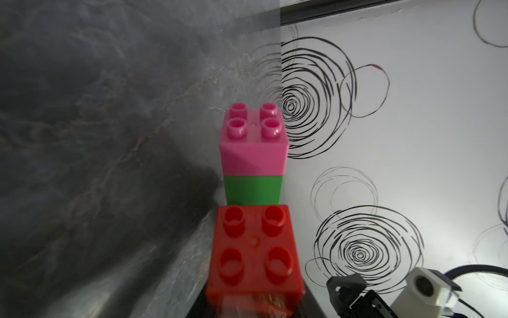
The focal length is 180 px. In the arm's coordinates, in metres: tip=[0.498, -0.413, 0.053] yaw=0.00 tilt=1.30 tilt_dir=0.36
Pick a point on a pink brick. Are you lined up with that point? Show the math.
Pink brick: pixel (254, 142)
Where the gripper would land, going straight down: (189, 247)
Error right in the picture ≈ -0.010 m, after correcting for the viewing angle (in raw pixels, the point is right of the landing spot)
Error up in the picture ≈ 0.059 m
Picture right, in the arm's axes = (cos(yaw), sin(yaw)) = (cos(0.00), sin(0.00)) = (1.000, 0.000)
Picture up, in the arm's axes = (-sin(yaw), cos(yaw)) = (0.000, 1.000)
Move = error right × picture right + error up × picture up = -0.010 × (1.000, 0.000) + 0.059 × (0.000, 1.000) = (-0.010, 0.059) m
New position = tip + move = (0.498, -0.413) + (-0.010, 0.059) = (0.488, -0.354) m
Distance to move = √((-0.010)² + 0.059²) = 0.060 m
Lined up (within 0.02 m)? 0.060 ≥ 0.02, so no
